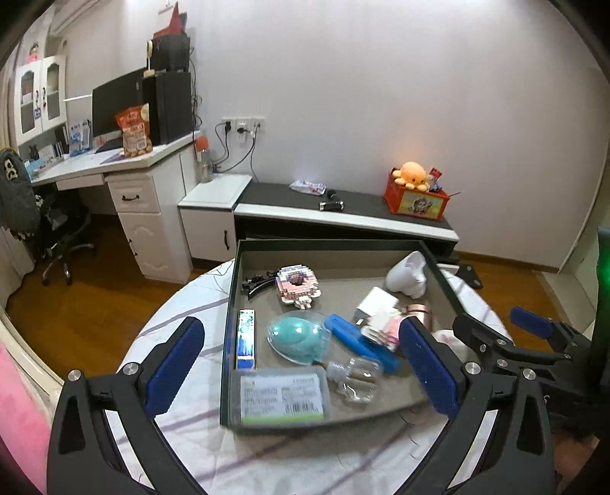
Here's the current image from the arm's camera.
The labelled card case @ [282, 396] or the low dark bench @ [343, 213]: which one is farther away from the camera?

low dark bench

what is distance between the low dark bench @ [343, 213] and the labelled card case @ [282, 396]
(Unit: metres) Roughly is fine. Just the number.

1.02

Is the pink block model @ [297, 286] or is the blue bar @ [358, 343] the farther one from the camera?

pink block model

What is the direct line distance between the dark-rimmed tray @ [231, 305] and the pink block model @ [297, 286]? (Unit: metres) Roughly is fine. Just the number.

0.09

Which has the lower depth value, the red toy box @ [416, 198] or the white desk @ [114, 168]?

white desk

